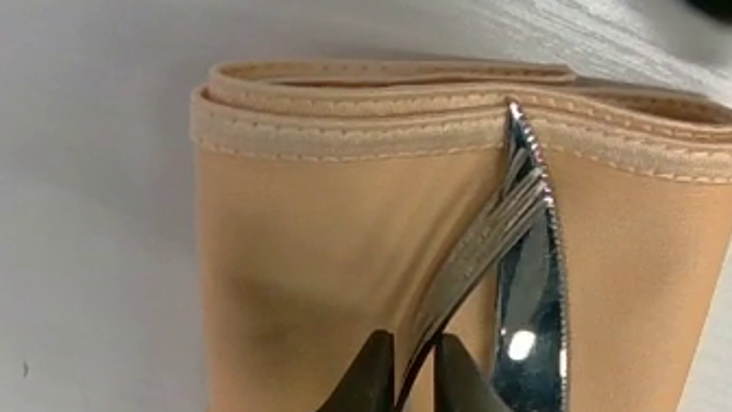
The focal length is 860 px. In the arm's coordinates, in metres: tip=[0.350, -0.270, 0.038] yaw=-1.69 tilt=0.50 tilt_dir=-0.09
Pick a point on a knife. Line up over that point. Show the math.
Knife: pixel (532, 312)
Where the gripper would land: (416, 288)
Error right in the picture ≈ 0.021 m
Error up in the picture ≈ 0.004 m
Picture right, in the arm's axes = (cos(yaw), sin(yaw)) = (cos(-1.69), sin(-1.69)) = (-0.119, -0.993)
Picture up, in the arm's axes = (-sin(yaw), cos(yaw)) = (0.993, -0.119)
Move = error right × picture right + error up × picture up = 0.021 × (-0.119, -0.993) + 0.004 × (0.993, -0.119) = (0.001, -0.021) m
New position = tip + move = (0.350, -0.270) + (0.001, -0.021) = (0.351, -0.291) m
Length of the move = √(0.001² + (-0.021)²) = 0.021 m
Lined up already (within 0.02 m)? 0.021 ≥ 0.02, so no
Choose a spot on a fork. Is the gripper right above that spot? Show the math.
Fork: pixel (486, 247)
Where the gripper would land: (416, 288)
Error right in the picture ≈ 0.012 m
Error up in the picture ≈ 0.017 m
Picture right, in the arm's axes = (cos(yaw), sin(yaw)) = (cos(-1.69), sin(-1.69)) = (-0.119, -0.993)
Picture up, in the arm's axes = (-sin(yaw), cos(yaw)) = (0.993, -0.119)
Move = error right × picture right + error up × picture up = 0.012 × (-0.119, -0.993) + 0.017 × (0.993, -0.119) = (0.015, -0.014) m
New position = tip + move = (0.350, -0.270) + (0.015, -0.014) = (0.365, -0.284) m
Length of the move = √(0.015² + (-0.014)²) = 0.021 m
Lined up (within 0.02 m)? 0.021 ≥ 0.02, so no
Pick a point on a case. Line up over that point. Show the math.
Case: pixel (323, 214)
Where the gripper would land: (416, 288)
Error right in the picture ≈ -0.016 m
Error up in the picture ≈ 0.023 m
Picture right, in the arm's axes = (cos(yaw), sin(yaw)) = (cos(-1.69), sin(-1.69)) = (-0.119, -0.993)
Picture up, in the arm's axes = (-sin(yaw), cos(yaw)) = (0.993, -0.119)
Move = error right × picture right + error up × picture up = -0.016 × (-0.119, -0.993) + 0.023 × (0.993, -0.119) = (0.025, 0.013) m
New position = tip + move = (0.350, -0.270) + (0.025, 0.013) = (0.375, -0.257) m
Length of the move = √(0.025² + 0.013²) = 0.028 m
Lined up already (within 0.02 m)? 0.028 ≥ 0.02, so no
